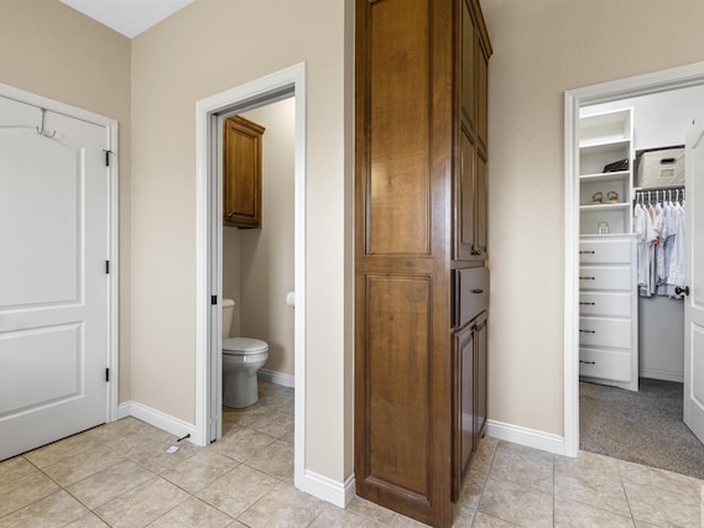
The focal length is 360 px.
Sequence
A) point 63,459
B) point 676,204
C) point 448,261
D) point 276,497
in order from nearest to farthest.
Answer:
point 448,261 < point 276,497 < point 63,459 < point 676,204

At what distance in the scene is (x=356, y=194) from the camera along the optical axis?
1.70 meters

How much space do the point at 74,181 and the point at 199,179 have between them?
886 millimetres

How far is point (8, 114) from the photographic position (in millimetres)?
2063

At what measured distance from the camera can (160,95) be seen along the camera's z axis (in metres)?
2.47

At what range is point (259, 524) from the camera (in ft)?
5.03

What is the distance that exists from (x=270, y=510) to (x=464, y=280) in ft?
4.47

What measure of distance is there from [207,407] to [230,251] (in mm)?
1653

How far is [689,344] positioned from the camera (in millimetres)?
2320

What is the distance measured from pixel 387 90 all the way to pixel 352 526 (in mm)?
1899

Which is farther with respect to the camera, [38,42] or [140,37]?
[140,37]

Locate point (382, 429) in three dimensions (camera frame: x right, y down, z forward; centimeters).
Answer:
(14, 76, 164)

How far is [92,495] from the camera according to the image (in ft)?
5.68

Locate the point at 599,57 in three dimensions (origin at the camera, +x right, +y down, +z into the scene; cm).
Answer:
(134, -112, 194)

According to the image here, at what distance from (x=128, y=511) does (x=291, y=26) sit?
8.07 feet

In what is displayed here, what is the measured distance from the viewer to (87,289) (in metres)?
2.40

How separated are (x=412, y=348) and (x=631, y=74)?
1825 mm

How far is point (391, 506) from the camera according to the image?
1.61 metres

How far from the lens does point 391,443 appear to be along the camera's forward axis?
1.61 meters

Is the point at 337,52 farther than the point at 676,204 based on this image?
No

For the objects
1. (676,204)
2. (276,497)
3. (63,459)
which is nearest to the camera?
(276,497)

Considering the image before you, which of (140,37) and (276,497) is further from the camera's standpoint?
(140,37)

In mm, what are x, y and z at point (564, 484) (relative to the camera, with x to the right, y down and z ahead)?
(1070, 1107, 1797)
